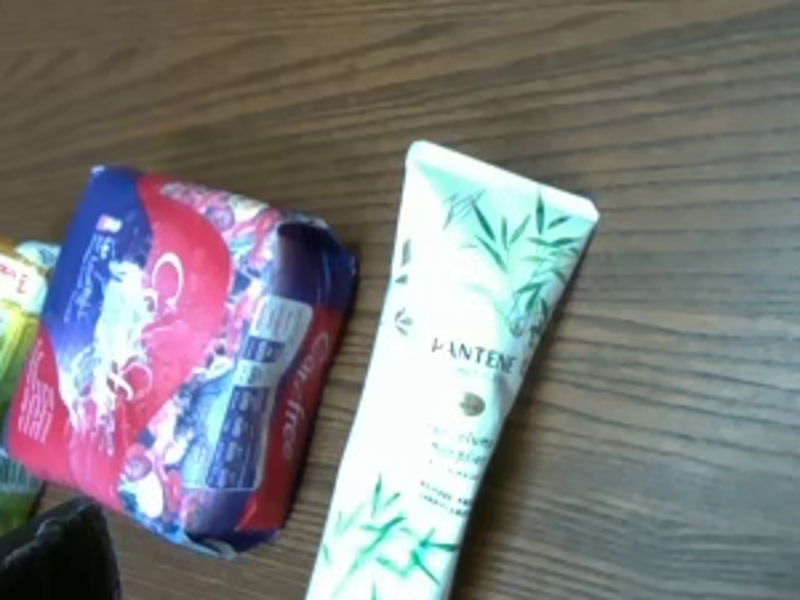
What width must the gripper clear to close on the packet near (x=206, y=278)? I'd estimate 11.4 centimetres.
